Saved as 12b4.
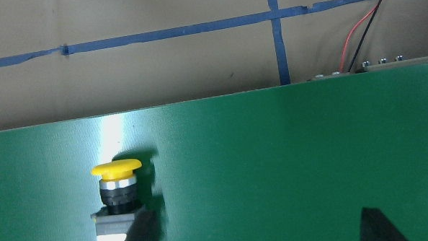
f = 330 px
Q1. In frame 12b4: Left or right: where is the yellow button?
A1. left

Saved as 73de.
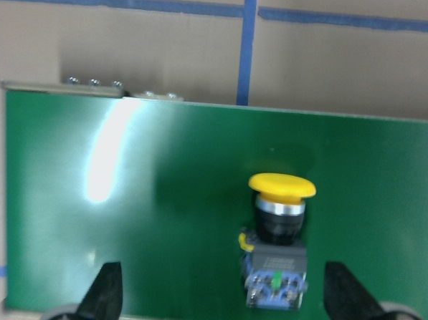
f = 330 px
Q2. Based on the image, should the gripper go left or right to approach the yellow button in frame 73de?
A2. right

